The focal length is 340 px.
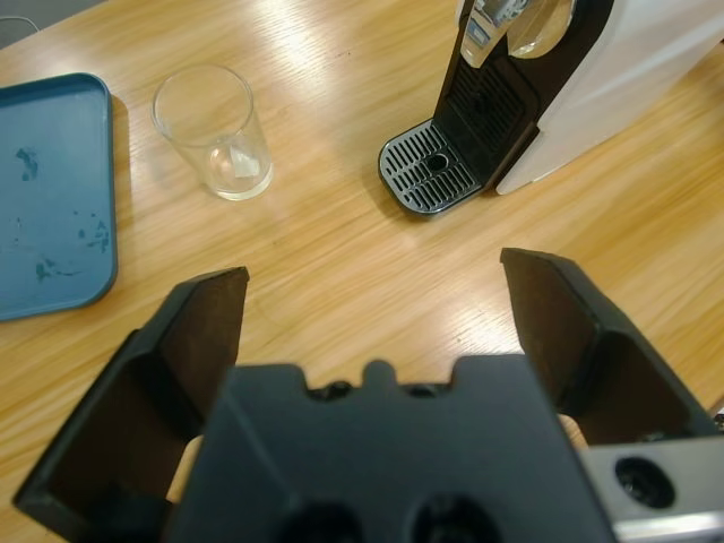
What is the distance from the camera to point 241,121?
0.325 m

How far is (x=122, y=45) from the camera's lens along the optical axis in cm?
34.1

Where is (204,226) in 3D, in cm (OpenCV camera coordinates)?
(-15.1, -6.0, 30.5)

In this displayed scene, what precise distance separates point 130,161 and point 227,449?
36.9cm

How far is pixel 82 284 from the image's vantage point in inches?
11.29

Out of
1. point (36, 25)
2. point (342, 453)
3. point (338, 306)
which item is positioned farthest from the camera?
point (36, 25)

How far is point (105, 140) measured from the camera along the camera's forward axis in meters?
0.307

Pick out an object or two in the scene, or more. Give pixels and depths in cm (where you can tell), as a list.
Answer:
- clear glass (216,129)
- blue tray (51,192): 30.2 cm

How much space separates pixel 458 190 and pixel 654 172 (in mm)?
223

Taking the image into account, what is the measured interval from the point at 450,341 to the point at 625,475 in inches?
9.83

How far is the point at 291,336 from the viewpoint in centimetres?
28.9

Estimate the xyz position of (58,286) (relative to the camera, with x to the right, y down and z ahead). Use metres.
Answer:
(-0.268, -0.005, 0.285)

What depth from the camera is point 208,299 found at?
0.314ft

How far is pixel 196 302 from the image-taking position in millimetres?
90

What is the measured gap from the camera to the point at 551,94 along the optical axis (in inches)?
7.81

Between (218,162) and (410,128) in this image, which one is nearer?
(218,162)

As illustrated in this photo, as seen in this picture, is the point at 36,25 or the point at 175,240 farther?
the point at 36,25

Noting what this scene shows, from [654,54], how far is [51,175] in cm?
48.6
